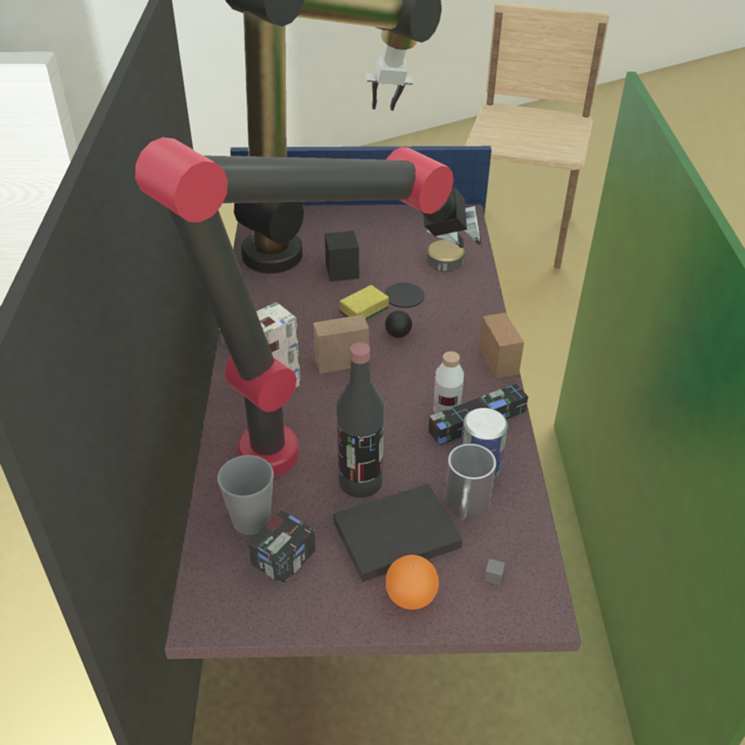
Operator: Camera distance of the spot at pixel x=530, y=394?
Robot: 288 centimetres
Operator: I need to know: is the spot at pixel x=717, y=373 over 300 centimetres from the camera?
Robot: No
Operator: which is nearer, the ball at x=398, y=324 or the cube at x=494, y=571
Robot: The cube
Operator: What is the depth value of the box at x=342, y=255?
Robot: 191 centimetres
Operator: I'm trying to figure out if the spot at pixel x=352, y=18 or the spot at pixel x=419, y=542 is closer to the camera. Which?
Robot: The spot at pixel x=419, y=542
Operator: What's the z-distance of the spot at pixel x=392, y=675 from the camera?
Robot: 213 centimetres
